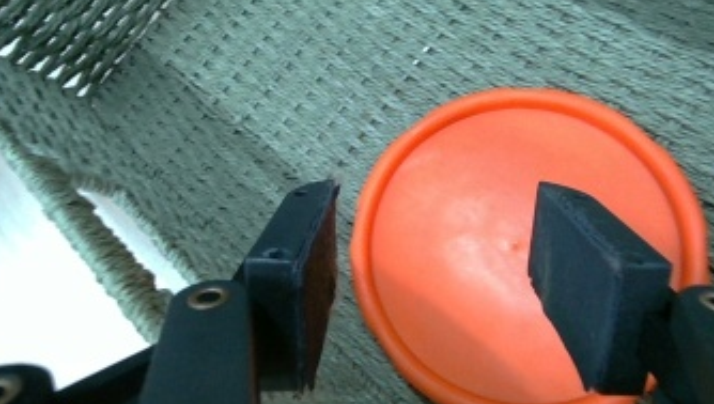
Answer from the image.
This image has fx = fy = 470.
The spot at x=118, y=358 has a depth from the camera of 289 millimeters.
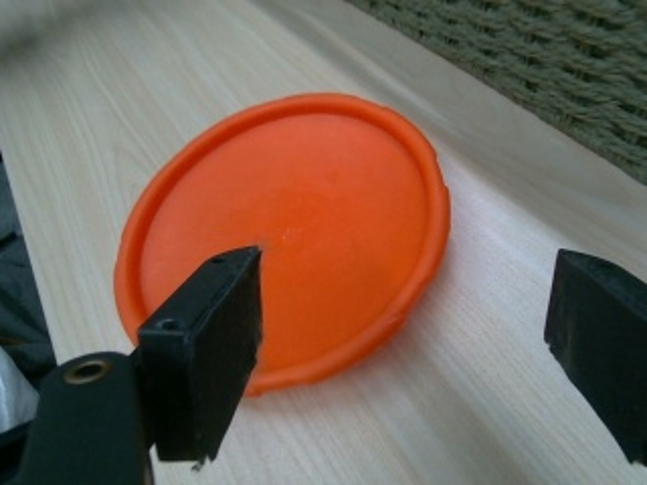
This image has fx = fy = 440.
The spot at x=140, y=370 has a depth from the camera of 68 millimeters.
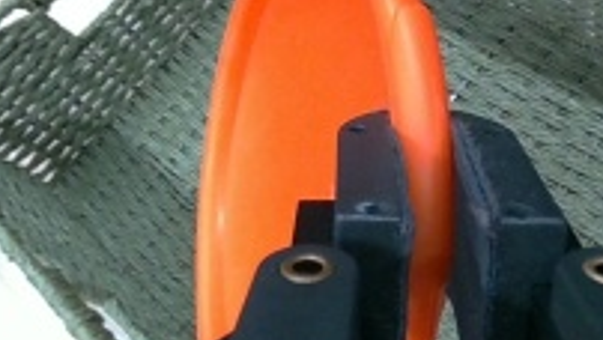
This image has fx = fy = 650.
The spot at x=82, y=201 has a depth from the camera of 424 millimeters.
